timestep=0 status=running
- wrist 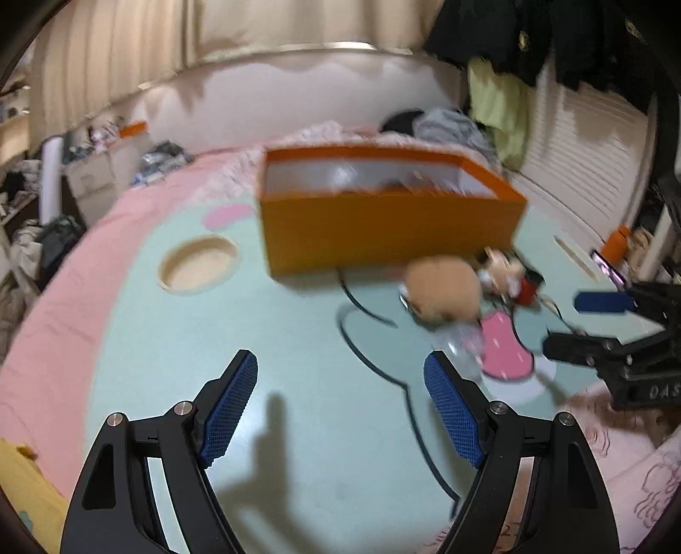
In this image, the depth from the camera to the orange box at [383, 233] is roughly 7 inches.
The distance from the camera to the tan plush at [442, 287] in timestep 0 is 6 inches.
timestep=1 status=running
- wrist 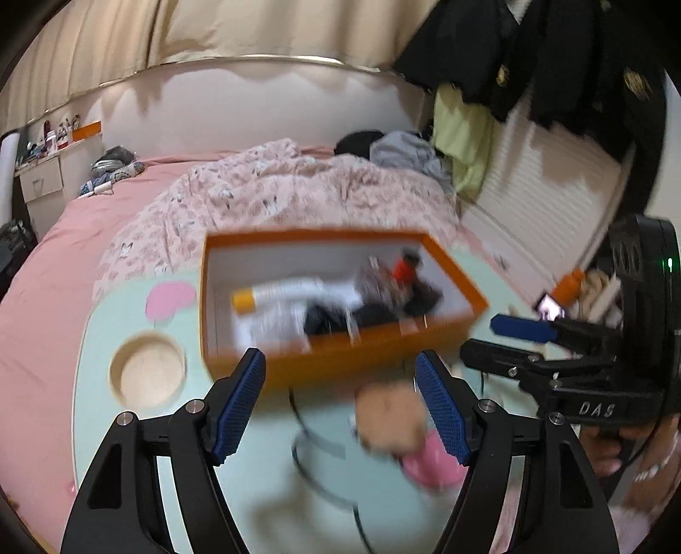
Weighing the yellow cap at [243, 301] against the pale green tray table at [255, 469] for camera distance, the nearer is the pale green tray table.
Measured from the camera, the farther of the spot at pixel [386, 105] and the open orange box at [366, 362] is the spot at pixel [386, 105].
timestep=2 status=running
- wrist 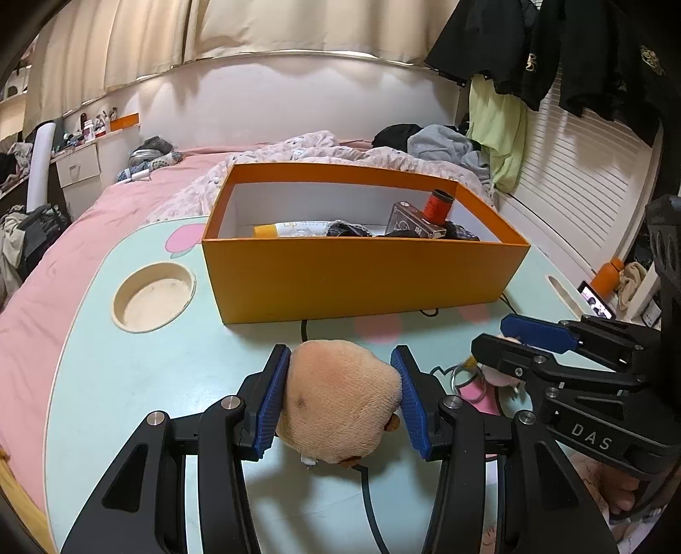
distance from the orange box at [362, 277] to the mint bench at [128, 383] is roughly 6 inches
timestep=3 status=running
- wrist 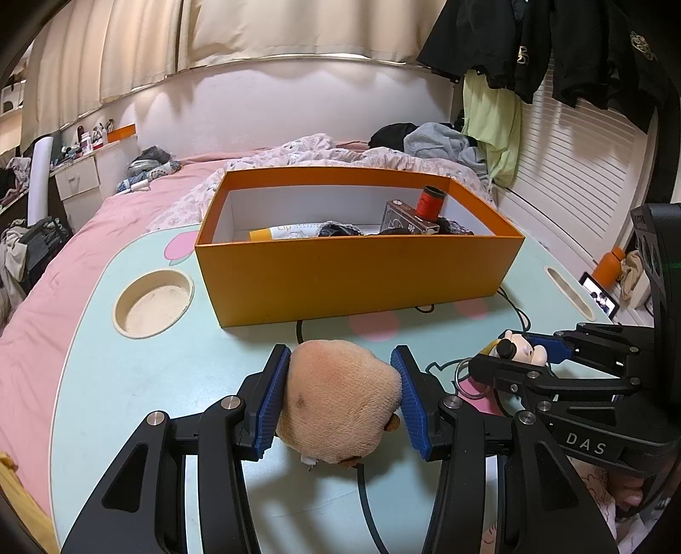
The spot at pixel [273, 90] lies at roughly 41 inches from the camera.
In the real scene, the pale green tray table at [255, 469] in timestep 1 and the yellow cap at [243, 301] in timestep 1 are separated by 6 inches, point to point.
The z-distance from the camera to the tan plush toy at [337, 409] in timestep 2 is 4 inches.
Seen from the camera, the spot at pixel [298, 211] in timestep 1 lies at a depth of 23 inches.
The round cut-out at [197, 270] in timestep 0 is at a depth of 8 inches.
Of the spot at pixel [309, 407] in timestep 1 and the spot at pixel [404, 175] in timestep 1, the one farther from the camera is the spot at pixel [404, 175] in timestep 1.
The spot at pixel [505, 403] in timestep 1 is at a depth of 8 inches.
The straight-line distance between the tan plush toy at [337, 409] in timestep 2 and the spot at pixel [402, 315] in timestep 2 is 5 inches.
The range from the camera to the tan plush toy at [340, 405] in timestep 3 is 4 inches.
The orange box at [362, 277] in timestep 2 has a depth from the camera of 6 inches.
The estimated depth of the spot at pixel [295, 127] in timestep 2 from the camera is 47 inches.
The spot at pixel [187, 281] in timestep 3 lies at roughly 8 inches from the camera.
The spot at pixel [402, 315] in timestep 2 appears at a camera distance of 8 inches.
